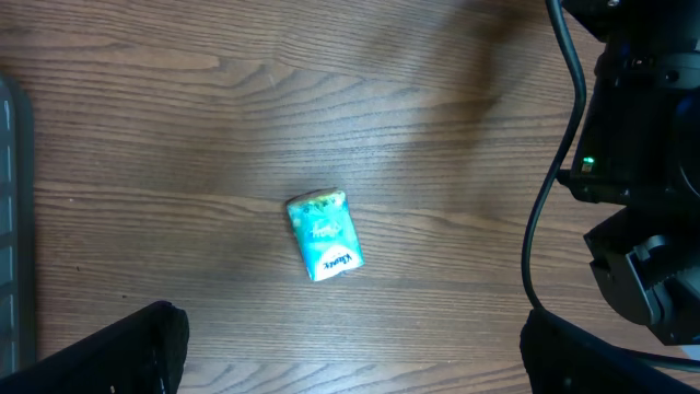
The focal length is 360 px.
Operator: What's the z-distance of the spot at pixel (316, 148) from the camera?
[A] 59.7 centimeters
[B] 33.3 centimeters
[C] 107.1 centimeters
Robot: B
Operator: What's the z-distance of the spot at pixel (443, 71) from the camera?
[A] 17.7 centimeters
[B] 68.1 centimeters
[C] 34.7 centimeters
Robot: C
Operator: What's the z-distance of the spot at pixel (550, 357) from the camera?
[A] 8.4 centimeters
[B] 2.5 centimeters
[C] 4.6 centimeters
[D] 1.4 centimeters
Robot: A
Operator: What's the z-distance of the spot at pixel (547, 126) from the camera?
[A] 152.7 centimeters
[B] 75.5 centimeters
[C] 37.3 centimeters
Robot: C
Operator: What's the z-distance of the spot at pixel (107, 111) from the camera?
[A] 19.4 centimeters
[B] 29.9 centimeters
Robot: B
